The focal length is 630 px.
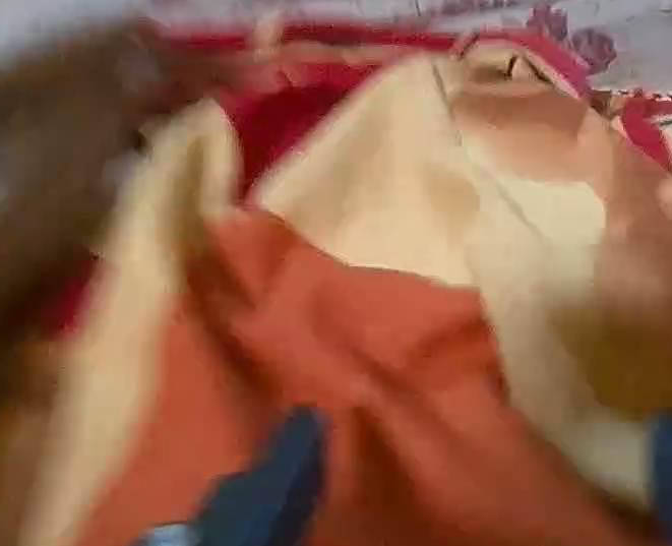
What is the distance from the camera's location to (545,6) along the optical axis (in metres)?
0.25

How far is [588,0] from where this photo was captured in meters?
0.24

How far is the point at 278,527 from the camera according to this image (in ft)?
0.28

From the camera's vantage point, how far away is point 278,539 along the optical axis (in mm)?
86

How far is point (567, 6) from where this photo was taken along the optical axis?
0.25 m

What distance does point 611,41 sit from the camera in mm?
249
